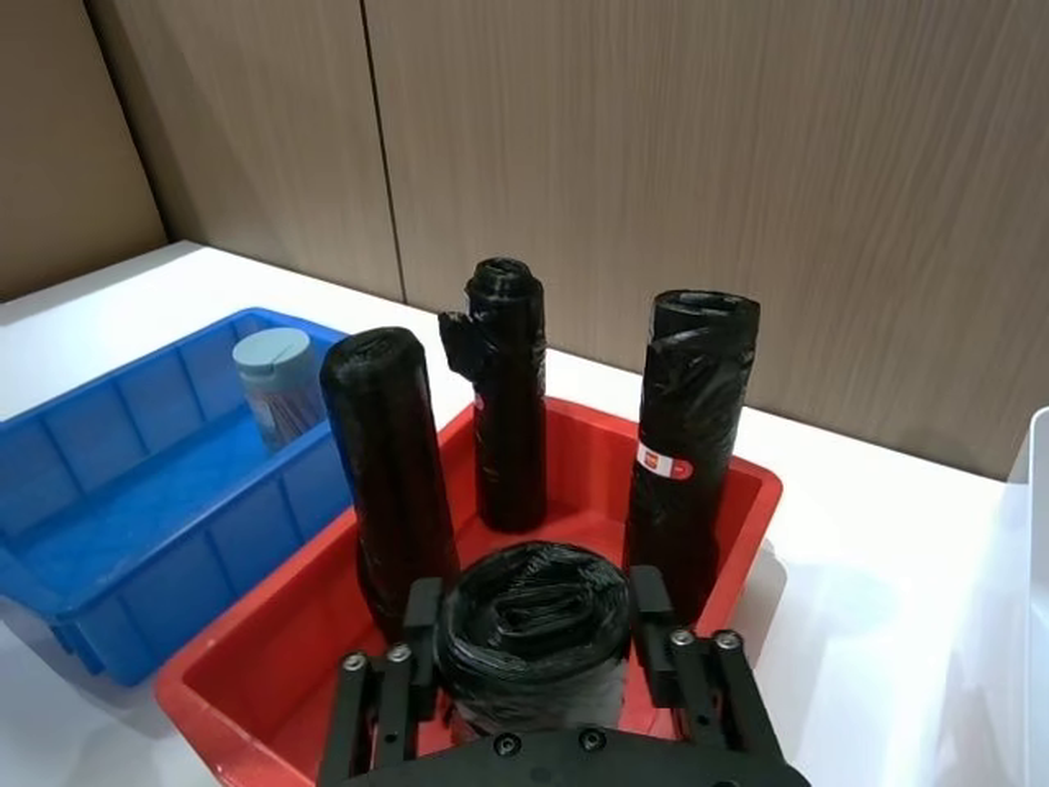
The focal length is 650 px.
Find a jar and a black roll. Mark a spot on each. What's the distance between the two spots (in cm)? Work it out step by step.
Jar: pixel (281, 381), depth ≈ 41.0 cm
Black roll: pixel (535, 632), depth ≈ 13.8 cm
Difference in the image plane ≈ 16.7 cm
Depth difference = 41.0 − 13.8 = 27.2 cm
Total distance = √(difference in the image plane² + depth difference²) = √(16.7² + 27.2²) = 31.9 cm
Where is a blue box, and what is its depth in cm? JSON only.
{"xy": [99, 492], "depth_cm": 42.3}
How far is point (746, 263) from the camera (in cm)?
44.4
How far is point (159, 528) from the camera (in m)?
0.402
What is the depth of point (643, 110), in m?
0.432
